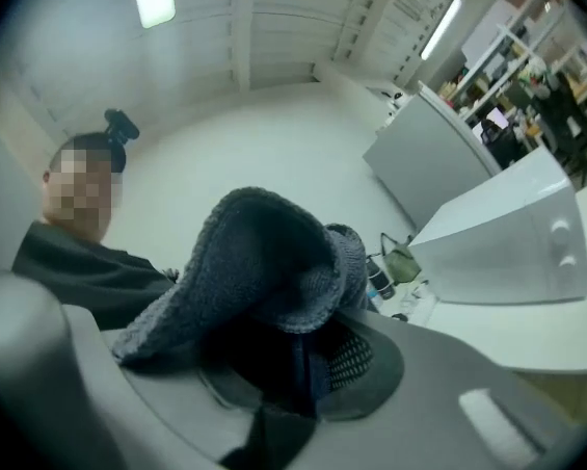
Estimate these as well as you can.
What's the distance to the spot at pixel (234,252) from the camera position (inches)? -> 2.8 in
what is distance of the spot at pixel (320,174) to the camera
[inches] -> 37.9 in
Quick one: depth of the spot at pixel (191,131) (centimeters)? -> 98.3 cm
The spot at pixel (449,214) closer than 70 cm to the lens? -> yes
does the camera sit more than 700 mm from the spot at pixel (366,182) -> yes
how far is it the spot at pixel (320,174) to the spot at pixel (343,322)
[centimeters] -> 100.2 cm
